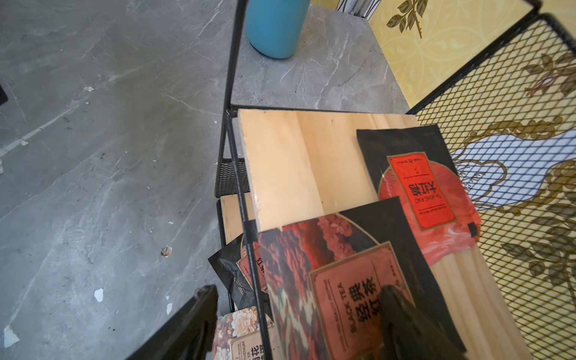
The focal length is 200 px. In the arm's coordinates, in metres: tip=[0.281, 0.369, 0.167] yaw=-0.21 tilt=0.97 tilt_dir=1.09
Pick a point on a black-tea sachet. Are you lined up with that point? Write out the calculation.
Black-tea sachet: pixel (343, 280)
Spot straight below the gripper: (295, 296)
Error right in the image ≈ 0.018 m
Error up in the image ≈ 0.006 m
Image right, in the arm's axes = (cos(yaw), sin(yaw)) = (cos(-0.21), sin(-0.21)) = (0.978, -0.208)
Image up, in the arm's axes = (-sin(yaw), cos(yaw)) = (0.208, 0.978)
Move = error right * image right + error up * image up = 0.018 * (0.978, -0.208) + 0.006 * (0.208, 0.978) = (0.019, 0.002) m
New position = tip + move = (0.281, 0.369) + (0.019, 0.002) = (0.300, 0.371) m
Length of the move = sqrt(0.019^2 + 0.002^2) = 0.019 m
Lined up (within 0.02 m)? 0.019 < 0.02, so yes
